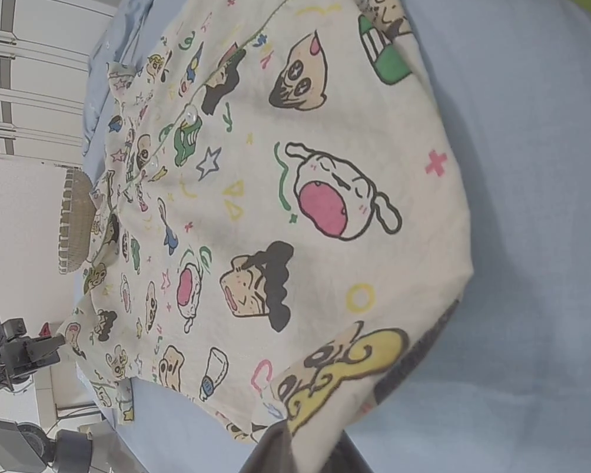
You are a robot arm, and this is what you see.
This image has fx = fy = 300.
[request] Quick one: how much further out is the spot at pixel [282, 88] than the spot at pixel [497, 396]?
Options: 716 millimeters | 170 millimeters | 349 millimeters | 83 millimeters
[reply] 83 millimeters
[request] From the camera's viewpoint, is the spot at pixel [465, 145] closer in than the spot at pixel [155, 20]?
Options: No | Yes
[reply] Yes
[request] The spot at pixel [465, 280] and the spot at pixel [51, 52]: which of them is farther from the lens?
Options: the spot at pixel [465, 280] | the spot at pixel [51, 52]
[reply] the spot at pixel [51, 52]
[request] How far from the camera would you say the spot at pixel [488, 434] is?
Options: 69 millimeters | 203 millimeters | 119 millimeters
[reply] 69 millimeters
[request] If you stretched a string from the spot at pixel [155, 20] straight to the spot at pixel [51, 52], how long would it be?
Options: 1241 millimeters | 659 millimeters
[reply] 1241 millimeters
